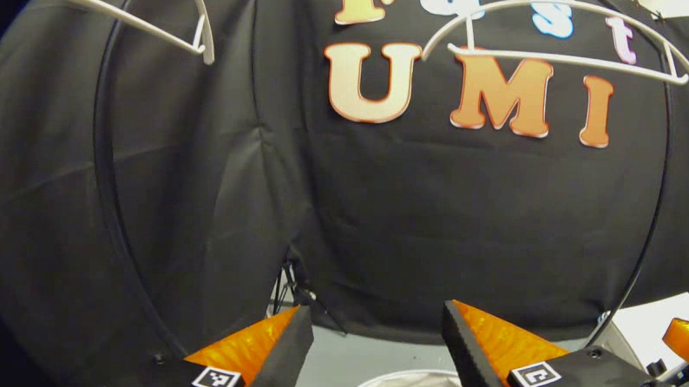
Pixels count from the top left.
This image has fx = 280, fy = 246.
Please report the distance between the lens and the point at x=429, y=291. [cm] Just the number.
101.8

What is the distance between the camera and the point at x=333, y=4? [cm] Just the number.
81.1

How far does the point at x=404, y=220 lie from the point of view of this shot? [cm] Just the number.
96.4

